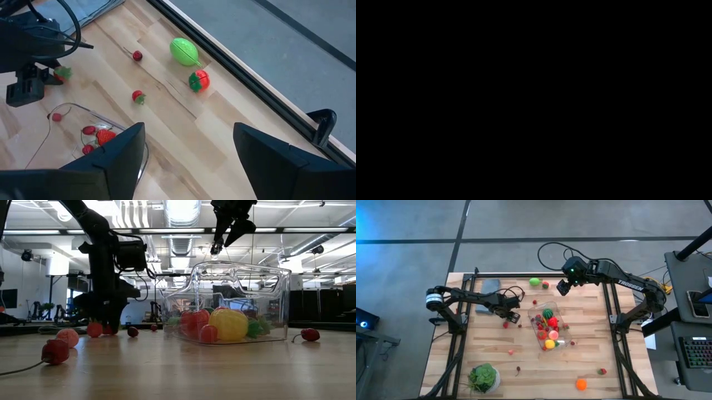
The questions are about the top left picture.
Along the line the hand is pointing, how far ahead of the fingertips does the green fruit at <183, 51> lie? Use millimeters.
Answer:
293mm
How far above or below the gripper's pointing line is the green fruit at <183, 51> in the wrist camera image? Use millimeters.
Answer:
16mm up
